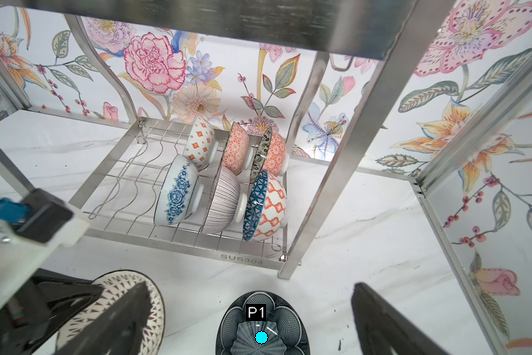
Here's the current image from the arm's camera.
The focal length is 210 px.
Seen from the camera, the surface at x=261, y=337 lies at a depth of twenty-nine centimetres.
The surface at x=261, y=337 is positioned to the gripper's right.
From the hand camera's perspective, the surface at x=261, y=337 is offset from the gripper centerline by twenty-three centimetres down.
